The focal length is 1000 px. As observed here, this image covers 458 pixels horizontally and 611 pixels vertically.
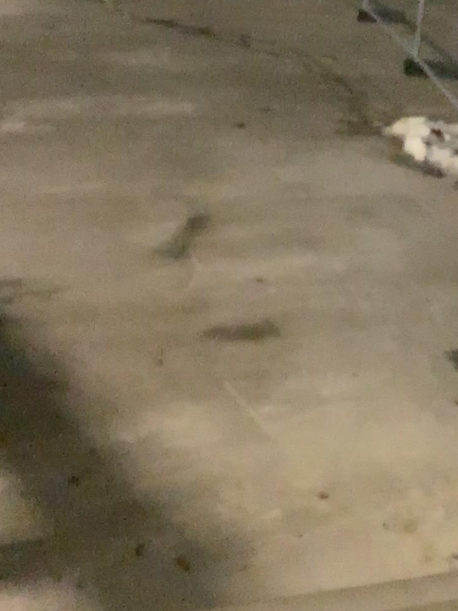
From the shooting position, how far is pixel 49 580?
10.5ft

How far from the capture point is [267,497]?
3658 mm

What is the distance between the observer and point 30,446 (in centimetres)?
391

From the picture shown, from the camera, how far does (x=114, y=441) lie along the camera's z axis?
395 cm

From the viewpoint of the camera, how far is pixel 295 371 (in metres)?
4.47

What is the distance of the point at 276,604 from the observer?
2.96 m

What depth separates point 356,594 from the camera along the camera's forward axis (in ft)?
9.74

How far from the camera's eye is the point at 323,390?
4331 millimetres

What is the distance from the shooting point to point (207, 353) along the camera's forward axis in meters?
4.58
